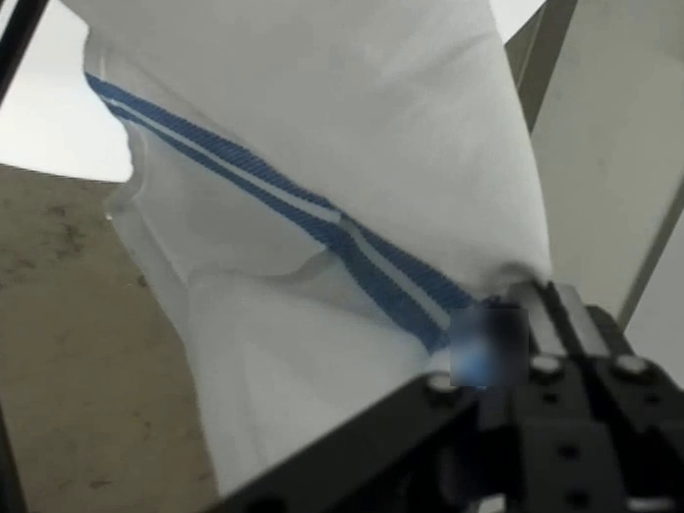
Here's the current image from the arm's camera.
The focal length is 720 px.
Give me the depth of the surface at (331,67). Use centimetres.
17.5 cm
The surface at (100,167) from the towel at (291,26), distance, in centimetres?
47.9 cm
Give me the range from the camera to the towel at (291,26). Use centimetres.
17.5 cm
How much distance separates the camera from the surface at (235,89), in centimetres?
18.3 cm
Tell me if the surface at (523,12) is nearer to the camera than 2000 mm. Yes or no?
Yes
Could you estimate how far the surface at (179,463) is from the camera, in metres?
2.000 m
